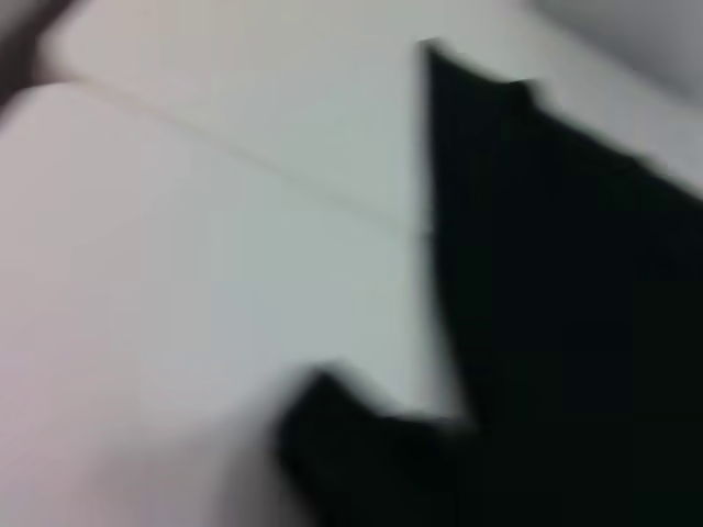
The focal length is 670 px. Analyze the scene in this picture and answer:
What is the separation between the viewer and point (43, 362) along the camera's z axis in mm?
246

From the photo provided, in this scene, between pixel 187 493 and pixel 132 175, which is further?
pixel 132 175

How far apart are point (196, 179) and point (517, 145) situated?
308 millimetres

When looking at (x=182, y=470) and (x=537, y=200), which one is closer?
(x=182, y=470)

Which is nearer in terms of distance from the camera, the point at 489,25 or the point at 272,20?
the point at 272,20

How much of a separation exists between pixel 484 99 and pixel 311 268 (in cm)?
31.3

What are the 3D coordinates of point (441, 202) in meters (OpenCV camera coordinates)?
(0.066, -0.044, 0.455)

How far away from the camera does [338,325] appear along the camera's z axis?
335mm

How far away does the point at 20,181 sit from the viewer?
299 mm

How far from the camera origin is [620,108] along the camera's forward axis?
0.78m

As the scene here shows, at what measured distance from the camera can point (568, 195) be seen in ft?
1.78

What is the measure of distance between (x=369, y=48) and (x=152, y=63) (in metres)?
0.23

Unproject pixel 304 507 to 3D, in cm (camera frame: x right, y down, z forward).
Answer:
(-1.5, 9.2, 25.7)

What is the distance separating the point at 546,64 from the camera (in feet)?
2.48

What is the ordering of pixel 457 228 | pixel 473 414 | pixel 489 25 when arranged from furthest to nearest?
pixel 489 25 > pixel 457 228 > pixel 473 414

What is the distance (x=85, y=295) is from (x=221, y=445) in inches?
3.27

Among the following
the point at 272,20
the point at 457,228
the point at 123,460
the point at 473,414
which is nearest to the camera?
the point at 123,460

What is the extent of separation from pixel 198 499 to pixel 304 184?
214 mm

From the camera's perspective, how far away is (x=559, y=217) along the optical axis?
0.51 metres

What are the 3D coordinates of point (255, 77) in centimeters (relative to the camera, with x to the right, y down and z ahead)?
(-6.1, -13.1, 46.2)

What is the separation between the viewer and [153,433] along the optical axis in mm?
248

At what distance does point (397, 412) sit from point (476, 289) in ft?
0.39

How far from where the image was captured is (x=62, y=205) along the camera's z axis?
0.987ft
